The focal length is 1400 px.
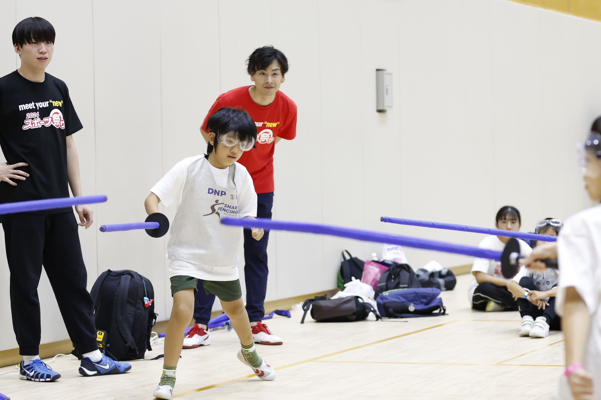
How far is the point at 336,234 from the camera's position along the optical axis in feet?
12.2

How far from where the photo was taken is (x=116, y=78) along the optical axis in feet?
29.5

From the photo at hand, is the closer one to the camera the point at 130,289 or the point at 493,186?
the point at 130,289

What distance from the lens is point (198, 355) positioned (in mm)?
8094

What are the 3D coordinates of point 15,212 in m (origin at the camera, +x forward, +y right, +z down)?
(5.34, -1.09, 0.05)

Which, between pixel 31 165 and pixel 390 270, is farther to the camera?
pixel 390 270

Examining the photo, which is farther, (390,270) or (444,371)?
(390,270)

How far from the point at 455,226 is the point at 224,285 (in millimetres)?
1418

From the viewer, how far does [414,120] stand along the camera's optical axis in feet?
46.0

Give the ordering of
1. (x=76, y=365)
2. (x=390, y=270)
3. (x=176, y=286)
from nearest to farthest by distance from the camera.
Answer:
(x=176, y=286) → (x=76, y=365) → (x=390, y=270)

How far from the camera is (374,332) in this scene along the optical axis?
30.7 feet

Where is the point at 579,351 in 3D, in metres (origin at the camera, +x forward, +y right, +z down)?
(2.95, 0.59, 0.32)

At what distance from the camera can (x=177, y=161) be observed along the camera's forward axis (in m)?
9.73

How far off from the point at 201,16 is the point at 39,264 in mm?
3603

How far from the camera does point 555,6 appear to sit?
18469 mm

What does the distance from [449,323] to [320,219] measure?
244 cm

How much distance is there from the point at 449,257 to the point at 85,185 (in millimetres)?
7030

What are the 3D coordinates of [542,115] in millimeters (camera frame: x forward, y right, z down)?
(17672, 3054, -1068)

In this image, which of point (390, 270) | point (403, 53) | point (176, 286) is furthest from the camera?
point (403, 53)

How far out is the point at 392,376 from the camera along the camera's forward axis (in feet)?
22.4

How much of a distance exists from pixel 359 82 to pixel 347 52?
1.27 feet

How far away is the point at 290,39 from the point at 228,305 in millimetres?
5380

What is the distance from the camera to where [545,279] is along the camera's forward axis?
30.1 ft
